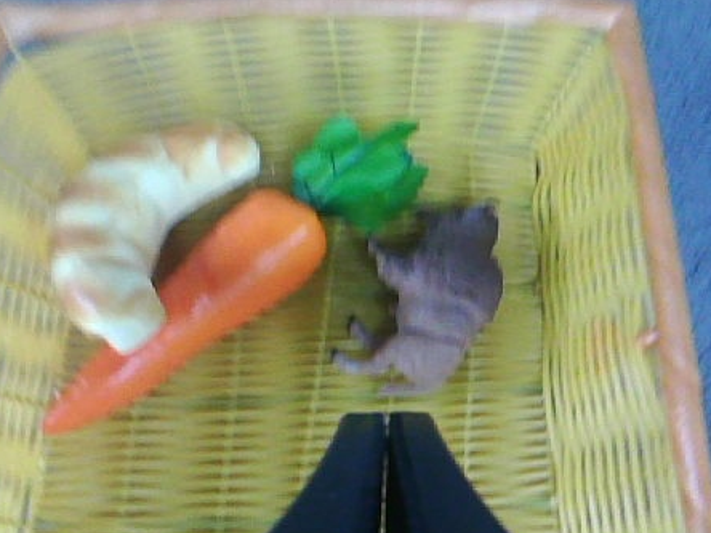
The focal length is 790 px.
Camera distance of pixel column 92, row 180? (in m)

Depth: 0.336 m.

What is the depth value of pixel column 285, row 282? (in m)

Around 0.337 m.

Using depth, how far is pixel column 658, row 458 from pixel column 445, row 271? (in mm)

I get 110 mm.

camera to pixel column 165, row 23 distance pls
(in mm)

The camera is 350 mm from pixel column 165, row 23.

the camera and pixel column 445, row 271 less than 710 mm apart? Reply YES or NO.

YES

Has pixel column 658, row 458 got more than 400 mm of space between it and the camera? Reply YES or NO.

NO

